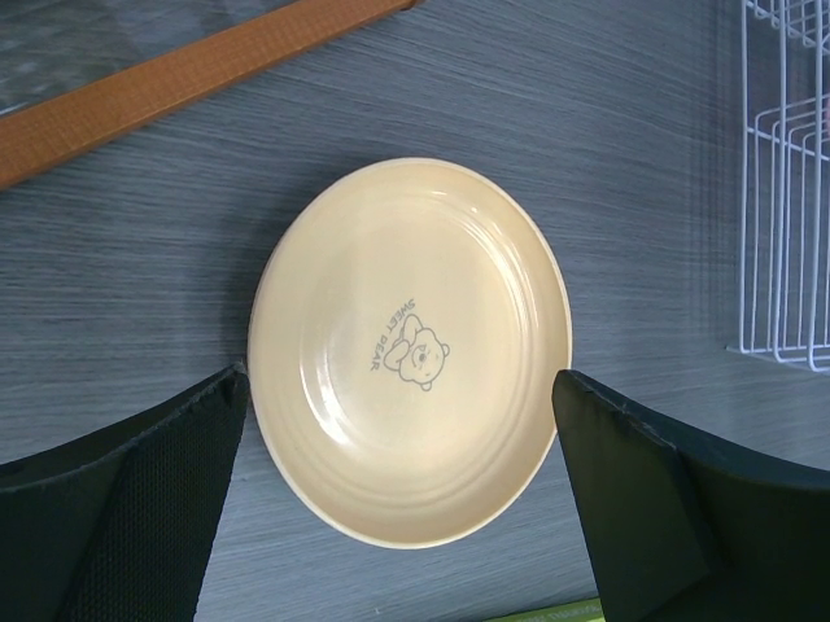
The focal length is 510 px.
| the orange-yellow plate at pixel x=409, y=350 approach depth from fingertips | 0.082 m. |
